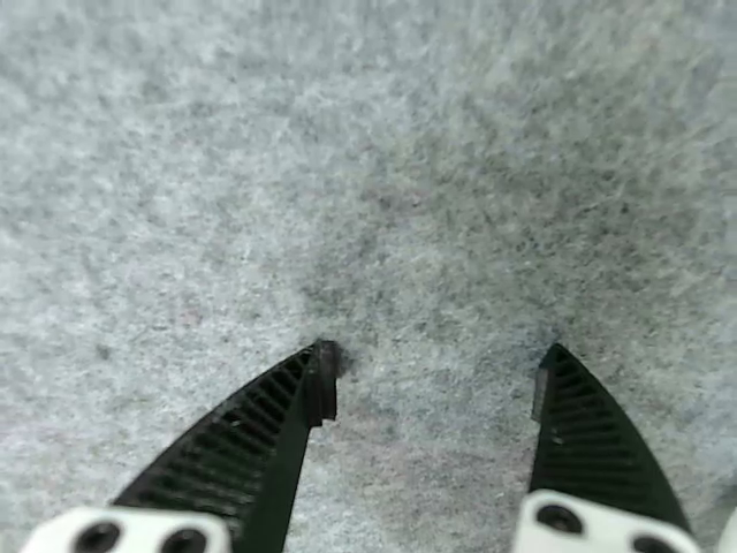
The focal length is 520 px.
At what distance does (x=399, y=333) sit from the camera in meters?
0.117

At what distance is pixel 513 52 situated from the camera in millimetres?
89

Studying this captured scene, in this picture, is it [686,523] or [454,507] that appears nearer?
[686,523]

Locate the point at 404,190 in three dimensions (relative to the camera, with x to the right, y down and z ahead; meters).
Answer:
(0.010, -0.015, 0.101)

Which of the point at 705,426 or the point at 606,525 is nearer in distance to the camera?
the point at 606,525

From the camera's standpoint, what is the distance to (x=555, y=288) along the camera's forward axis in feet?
0.365

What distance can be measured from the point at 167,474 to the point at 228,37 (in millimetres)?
72

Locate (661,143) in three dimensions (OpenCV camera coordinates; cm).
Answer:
(5.6, -2.3, 9.6)

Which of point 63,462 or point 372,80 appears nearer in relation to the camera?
point 372,80

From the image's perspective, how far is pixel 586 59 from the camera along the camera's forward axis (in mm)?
89

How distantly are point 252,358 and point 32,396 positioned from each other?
0.183ft

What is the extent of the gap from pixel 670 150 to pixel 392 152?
0.168 feet

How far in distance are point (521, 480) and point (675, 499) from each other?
0.214 ft

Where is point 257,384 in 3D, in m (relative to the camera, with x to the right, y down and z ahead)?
(-0.020, 0.023, 0.105)

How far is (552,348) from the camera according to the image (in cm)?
11.8

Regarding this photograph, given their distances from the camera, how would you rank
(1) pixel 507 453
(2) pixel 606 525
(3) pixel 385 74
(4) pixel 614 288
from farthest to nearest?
(1) pixel 507 453
(4) pixel 614 288
(3) pixel 385 74
(2) pixel 606 525

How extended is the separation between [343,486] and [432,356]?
0.049 meters

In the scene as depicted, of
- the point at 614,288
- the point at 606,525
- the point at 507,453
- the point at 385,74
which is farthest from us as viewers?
the point at 507,453

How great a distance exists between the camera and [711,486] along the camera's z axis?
0.140 metres

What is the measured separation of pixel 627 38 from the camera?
0.088m

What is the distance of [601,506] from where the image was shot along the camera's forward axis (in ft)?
0.250

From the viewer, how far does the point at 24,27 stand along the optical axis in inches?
3.46

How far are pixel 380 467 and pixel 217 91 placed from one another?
0.100m
